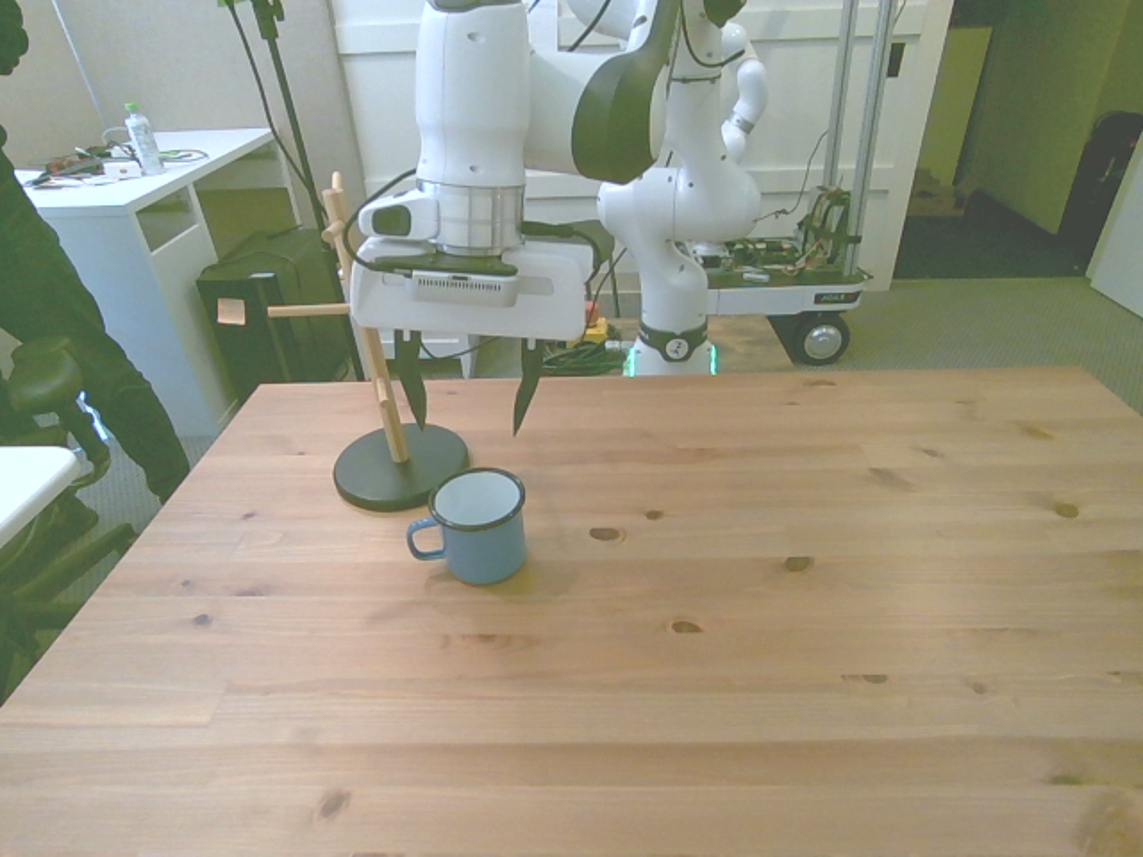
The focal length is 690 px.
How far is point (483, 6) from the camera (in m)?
0.475
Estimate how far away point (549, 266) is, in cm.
56.9
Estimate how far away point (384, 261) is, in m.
0.568
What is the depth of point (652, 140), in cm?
55.4
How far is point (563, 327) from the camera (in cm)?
59.2
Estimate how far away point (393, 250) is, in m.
0.552
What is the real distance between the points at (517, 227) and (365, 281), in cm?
13.4
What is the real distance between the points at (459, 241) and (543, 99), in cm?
13.5
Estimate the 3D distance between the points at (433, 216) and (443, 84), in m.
0.092
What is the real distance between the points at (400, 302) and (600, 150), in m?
0.205
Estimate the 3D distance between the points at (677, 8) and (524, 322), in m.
0.320
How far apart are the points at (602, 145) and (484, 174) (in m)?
0.099
